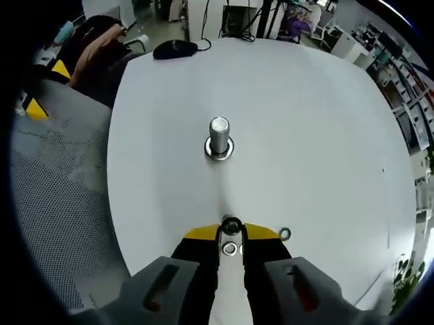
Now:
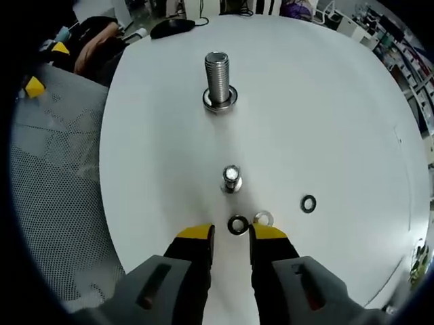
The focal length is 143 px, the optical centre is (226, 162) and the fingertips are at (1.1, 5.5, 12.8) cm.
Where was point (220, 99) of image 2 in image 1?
[219, 150]
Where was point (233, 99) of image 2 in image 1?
[230, 150]
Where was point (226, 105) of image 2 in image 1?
[223, 156]
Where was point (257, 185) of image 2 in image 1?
[245, 217]
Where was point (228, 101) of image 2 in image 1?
[226, 152]
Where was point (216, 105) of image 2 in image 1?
[215, 155]
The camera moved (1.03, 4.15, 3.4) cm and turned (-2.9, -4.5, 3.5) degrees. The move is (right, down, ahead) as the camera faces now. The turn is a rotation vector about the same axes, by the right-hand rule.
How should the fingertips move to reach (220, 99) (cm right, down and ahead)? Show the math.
Match in image 1: (219, 150)
Lens distortion: too large to triangulate
Depth ≈ 13.3 cm
Right of the camera ≈ -0.6 cm
Down from the camera ≈ -6.4 cm
From the fingertips = (right, down, depth) − fingertips = (-0.6, -6.4, 13.3) − (1.1, 5.5, 12.8) = (-1.7, -11.9, 0.5) cm
Between the fingers? no
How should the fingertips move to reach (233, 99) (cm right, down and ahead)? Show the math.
Match in image 1: (230, 150)
Lens distortion: too large to triangulate
Depth ≈ 13.9 cm
Right of the camera ≈ 0.8 cm
Down from the camera ≈ -6.6 cm
From the fingertips = (right, down, depth) − fingertips = (0.8, -6.6, 13.9) − (1.1, 5.5, 12.8) = (-0.3, -12.1, 1.1) cm
Between the fingers? no
